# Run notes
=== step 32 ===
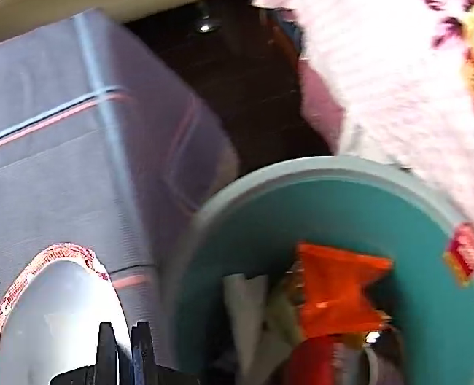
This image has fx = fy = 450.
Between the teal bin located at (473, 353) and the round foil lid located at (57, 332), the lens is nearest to the round foil lid.
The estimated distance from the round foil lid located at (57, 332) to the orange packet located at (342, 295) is 253 millimeters.
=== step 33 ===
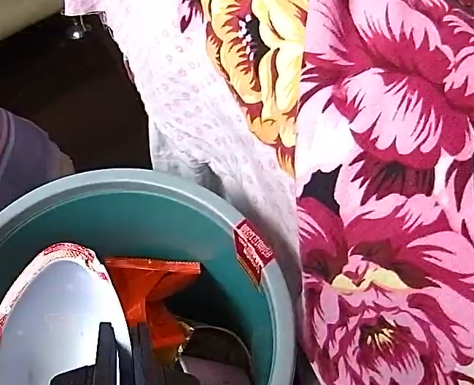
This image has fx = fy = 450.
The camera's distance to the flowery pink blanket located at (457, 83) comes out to 152 millimeters.
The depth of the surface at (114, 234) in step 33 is 337 millimeters.
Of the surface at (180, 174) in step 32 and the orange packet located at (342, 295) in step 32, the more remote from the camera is the surface at (180, 174) in step 32.
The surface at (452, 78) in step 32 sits 283 millimeters from the camera.
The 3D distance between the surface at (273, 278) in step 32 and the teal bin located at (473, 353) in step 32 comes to 200 millimeters.
